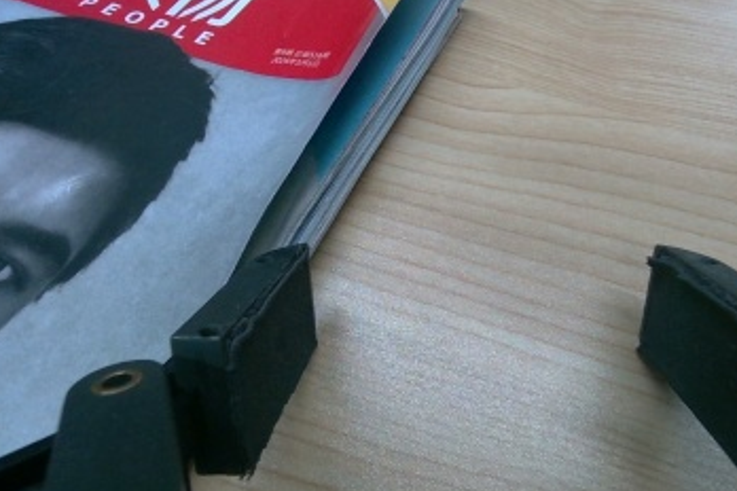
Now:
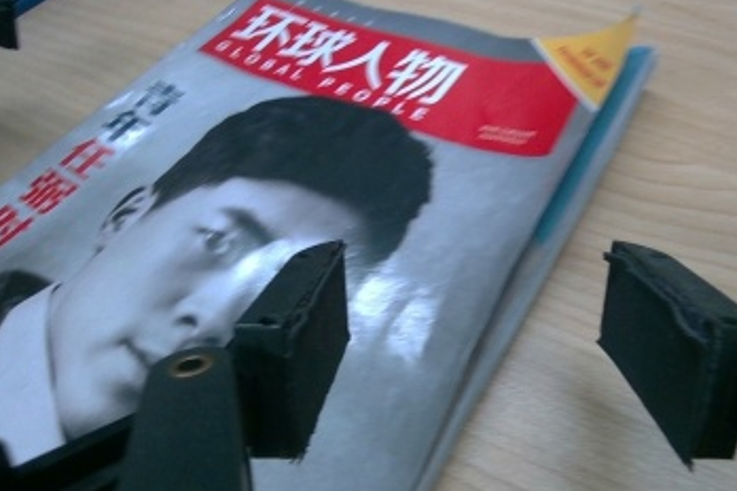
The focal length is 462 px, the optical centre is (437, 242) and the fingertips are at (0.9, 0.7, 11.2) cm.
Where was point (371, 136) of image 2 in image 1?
[141, 65]
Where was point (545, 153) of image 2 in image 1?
[335, 74]
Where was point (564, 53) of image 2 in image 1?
out of view
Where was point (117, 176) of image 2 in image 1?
out of view
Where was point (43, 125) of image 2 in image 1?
out of view
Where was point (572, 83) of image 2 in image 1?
out of view
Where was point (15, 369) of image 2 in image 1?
out of view
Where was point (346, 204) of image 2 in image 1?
[98, 148]
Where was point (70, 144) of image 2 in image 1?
out of view
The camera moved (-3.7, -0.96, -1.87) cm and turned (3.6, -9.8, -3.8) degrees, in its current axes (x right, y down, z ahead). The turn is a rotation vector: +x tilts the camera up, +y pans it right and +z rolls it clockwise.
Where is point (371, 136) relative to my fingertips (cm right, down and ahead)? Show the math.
Same point in image 1: (141, 65)
Lens distortion: small
With the camera's turn undone = (141, 65) rotated by (-3.6, 9.8, 3.8) degrees = (257, 96)
Shift in x = 257 − 371 = -114 px
Pixels from centre = 257 − 437 = -180 px
Depth = (focal length × move right − pixels from centre × move ahead) / shift = (462 × (-3.7) − (-180) × (-1.87)) / (-114) = (-1709.4 − 336.6) / (-114) = -2046 / (-114) = 17.9 cm
Right of the camera = (x − centre x) × depth / focal length = (371 − 437) × 17.9 / 462 = -2.6 cm
Down from the camera = (y − centre y) × depth / focal length = (136 − 242) × 17.9 / 462 = -4.1 cm
Offset = (right, down, depth) − fingertips = (-2.6, -4.1, 17.9) − (0.9, 0.7, 11.2) = (-3.5, -4.8, 6.7) cm
Between the fingers? no
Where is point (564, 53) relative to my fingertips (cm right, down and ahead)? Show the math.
Same point in image 1: out of view, so can't triangulate
Depth ≈ 18.3 cm
Right of the camera = (x − centre x) × depth / focal length = (564 − 437) × 18.3 / 462 = 5.0 cm
Down from the camera = (y − centre y) × depth / focal length = (53 − 242) × 18.3 / 462 = -7.5 cm
Offset = (right, down, depth) − fingertips = (5.0, -7.5, 18.3) − (0.9, 0.7, 11.2) = (4.1, -8.2, 7.1) cm
Between the fingers? no
